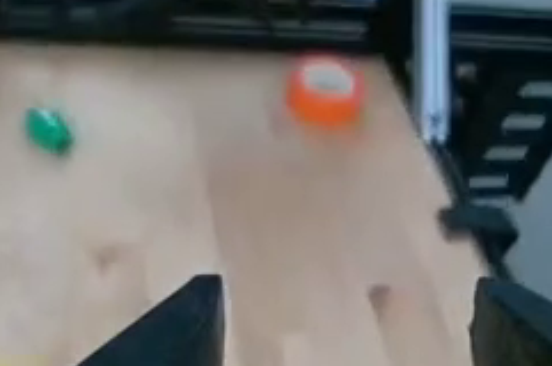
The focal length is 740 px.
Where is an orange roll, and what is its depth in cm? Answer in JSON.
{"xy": [326, 85], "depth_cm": 58.2}
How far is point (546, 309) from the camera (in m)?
0.092
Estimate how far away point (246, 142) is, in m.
0.552
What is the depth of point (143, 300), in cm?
43.9
